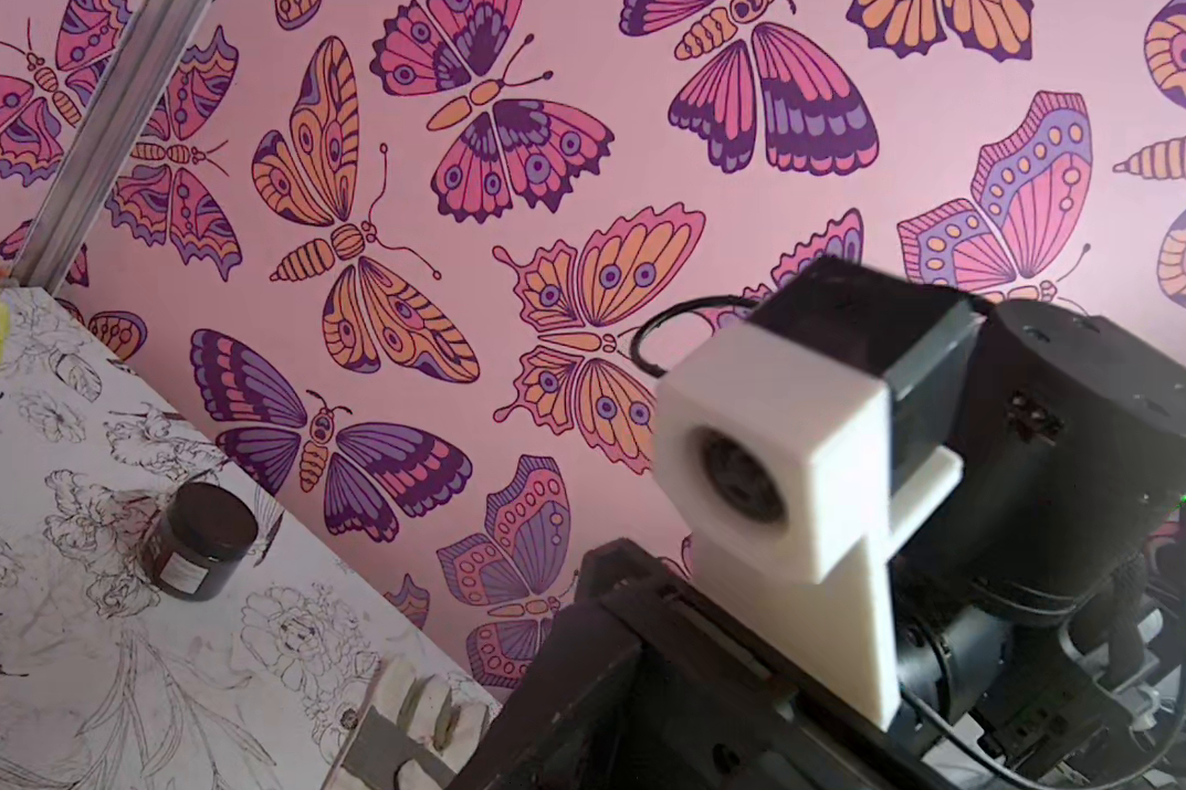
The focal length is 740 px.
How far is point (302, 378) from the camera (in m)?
0.78
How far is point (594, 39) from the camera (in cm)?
65.4
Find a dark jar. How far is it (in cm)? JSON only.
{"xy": [200, 536], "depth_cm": 56.4}
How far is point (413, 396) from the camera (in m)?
0.76
